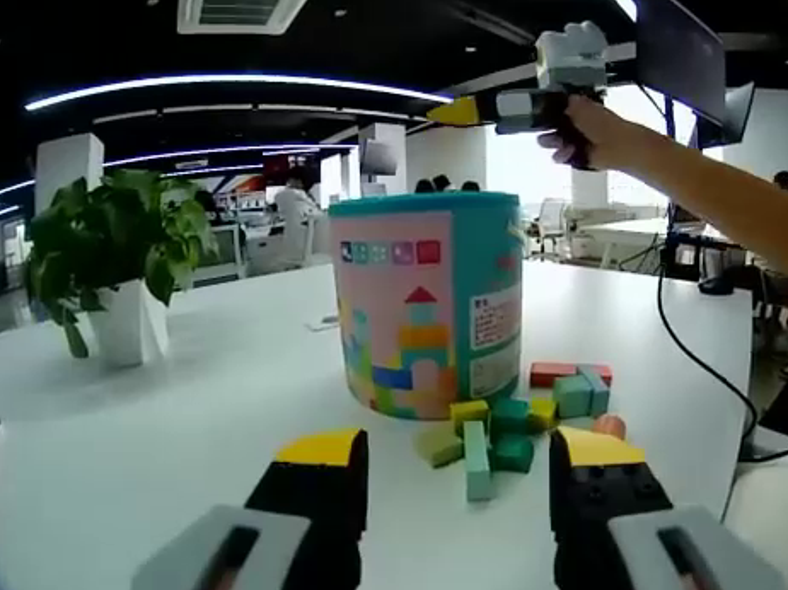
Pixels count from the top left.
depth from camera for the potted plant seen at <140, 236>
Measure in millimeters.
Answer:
Roughly 351 millimeters from the viewpoint.
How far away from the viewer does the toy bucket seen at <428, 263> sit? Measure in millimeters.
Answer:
The depth is 286 millimeters.
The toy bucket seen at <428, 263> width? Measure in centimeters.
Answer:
17.0 centimeters
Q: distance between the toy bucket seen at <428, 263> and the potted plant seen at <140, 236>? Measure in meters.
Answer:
Somewhere around 0.409 meters.
